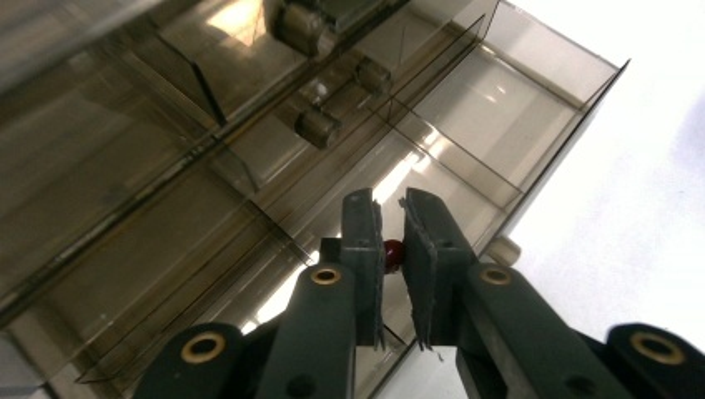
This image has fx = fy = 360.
The distance from the camera to pixel (42,346) comes out to 7.9 centimeters.
The image puts pixel (451,112) at a depth of 17.3 centimeters.
The camera is separated from pixel (162,268) by 9.7 centimeters.
The range from the camera to pixel (85,256) is 7.3 centimeters.
Weighing pixel (685,107) against pixel (295,45) for camera distance, the nearer is pixel (295,45).
Along the camera's viewing axis, pixel (241,118) is 8.5 centimeters out.
